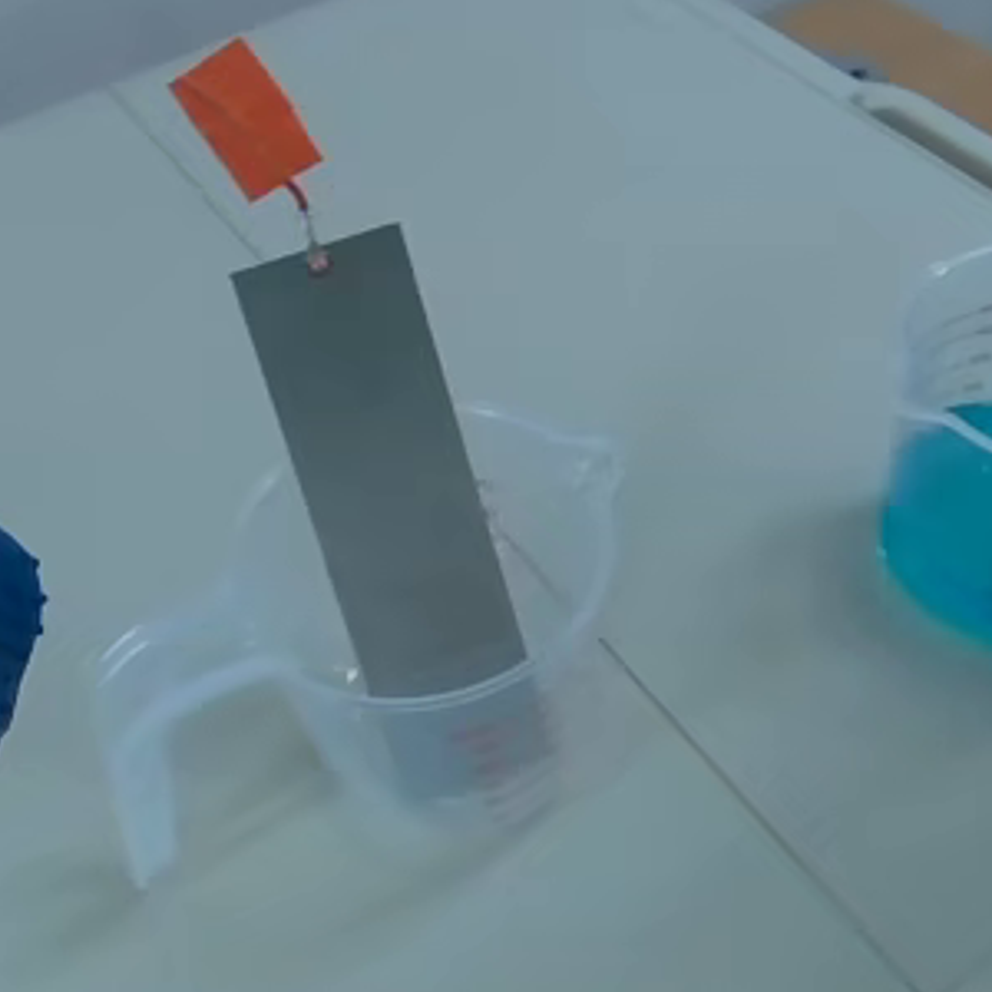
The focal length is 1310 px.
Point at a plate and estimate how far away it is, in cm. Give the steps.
Pixel: (378, 471)
Edge pixels: (301, 493), (465, 440)
Span in pixels = √((465 - 301)² + (493 - 440)²) = 172 px
Physical span ≈ 4.4 cm
Distance from the camera = focal length × physical span / span in pixels = 1310 × 4.4 / 172 = 33.5 cm
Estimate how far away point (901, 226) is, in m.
0.504
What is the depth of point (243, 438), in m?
0.459
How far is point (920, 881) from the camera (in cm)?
33.6
